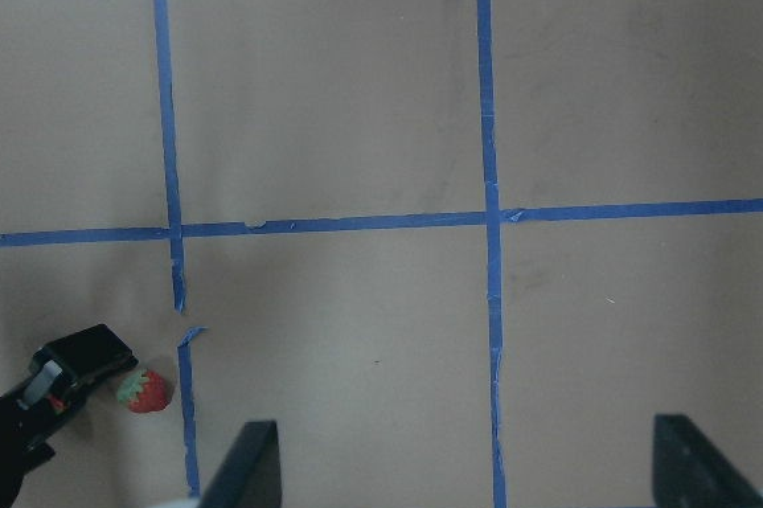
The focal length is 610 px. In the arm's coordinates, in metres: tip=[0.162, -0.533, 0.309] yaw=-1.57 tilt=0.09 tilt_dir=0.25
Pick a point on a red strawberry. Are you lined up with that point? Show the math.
Red strawberry: at (142, 390)
Going straight down, the gripper lands at: (446, 281)
Error right in the picture ≈ -0.228 m
Error up in the picture ≈ -0.074 m
Picture right, in the arm's axes = (cos(yaw), sin(yaw)) = (cos(-1.57), sin(-1.57)) = (0.001, -1.000)
Picture up, in the arm's axes = (-sin(yaw), cos(yaw)) = (1.000, 0.001)
Move = error right * picture right + error up * picture up = -0.228 * (0.001, -1.000) + (-0.074) * (1.000, 0.001) = (-0.074, 0.228) m
Goal = tip + move = (0.162, -0.533) + (-0.074, 0.228) = (0.088, -0.305) m
Length of the move = sqrt((-0.074)^2 + 0.228^2) = 0.240 m
Lined up (within 0.02 m)? 0.240 >= 0.02, so no
